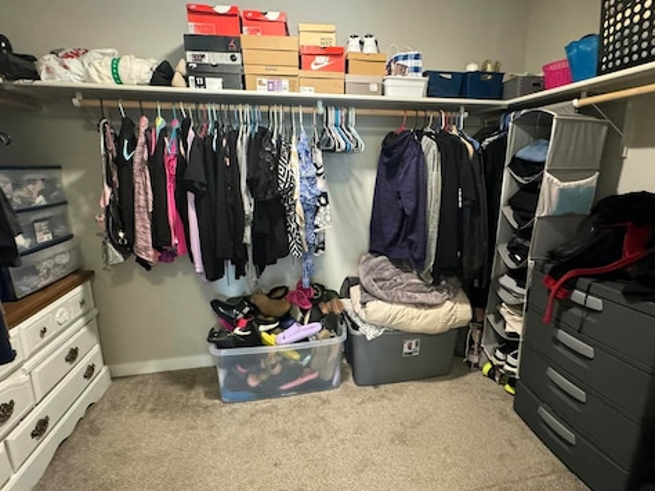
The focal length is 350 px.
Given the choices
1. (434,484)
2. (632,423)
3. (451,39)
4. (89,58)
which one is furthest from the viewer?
(451,39)

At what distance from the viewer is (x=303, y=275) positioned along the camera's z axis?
2.29 m

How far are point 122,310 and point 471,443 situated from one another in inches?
84.8

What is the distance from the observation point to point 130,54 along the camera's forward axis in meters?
2.00

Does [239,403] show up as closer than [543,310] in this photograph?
No

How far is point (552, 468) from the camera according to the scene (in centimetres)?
152

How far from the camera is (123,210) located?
1870 mm

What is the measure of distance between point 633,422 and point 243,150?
2.06m

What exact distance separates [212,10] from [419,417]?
234 cm

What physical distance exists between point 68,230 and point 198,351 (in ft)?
3.45

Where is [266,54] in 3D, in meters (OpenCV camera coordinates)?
(-0.30, -0.97, 1.82)

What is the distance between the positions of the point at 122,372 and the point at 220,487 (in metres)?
1.20

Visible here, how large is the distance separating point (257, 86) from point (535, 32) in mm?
1839

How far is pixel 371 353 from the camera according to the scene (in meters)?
2.09

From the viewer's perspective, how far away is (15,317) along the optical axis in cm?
154

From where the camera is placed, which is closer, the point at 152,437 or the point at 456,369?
the point at 152,437

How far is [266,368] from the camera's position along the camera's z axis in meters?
2.04

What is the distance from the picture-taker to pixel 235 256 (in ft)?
6.18

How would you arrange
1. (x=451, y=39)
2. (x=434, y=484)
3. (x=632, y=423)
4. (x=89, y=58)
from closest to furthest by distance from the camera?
(x=632, y=423), (x=434, y=484), (x=89, y=58), (x=451, y=39)

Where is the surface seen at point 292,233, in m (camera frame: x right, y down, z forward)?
(-0.18, -0.07, 1.94)

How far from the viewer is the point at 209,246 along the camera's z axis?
73.6 inches

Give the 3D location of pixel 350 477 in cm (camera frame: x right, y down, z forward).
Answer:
(11, 102, 154)

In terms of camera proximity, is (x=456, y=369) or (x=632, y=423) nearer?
(x=632, y=423)
